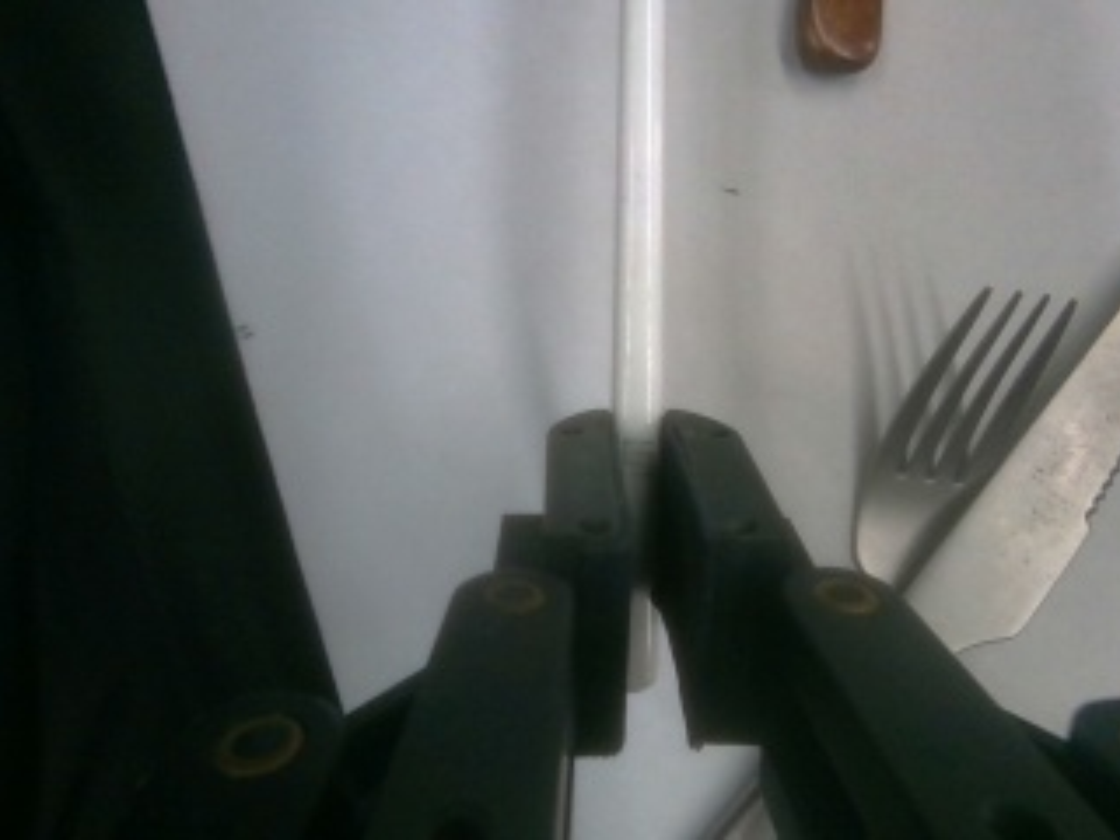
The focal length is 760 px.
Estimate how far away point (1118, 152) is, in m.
0.152
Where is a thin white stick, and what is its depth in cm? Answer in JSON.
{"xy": [638, 190], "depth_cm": 10.1}
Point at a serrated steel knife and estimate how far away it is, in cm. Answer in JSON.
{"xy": [981, 586], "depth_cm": 14.4}
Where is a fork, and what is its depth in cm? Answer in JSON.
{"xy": [953, 428], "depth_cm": 15.1}
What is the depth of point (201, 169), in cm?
14.2
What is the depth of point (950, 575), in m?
0.145
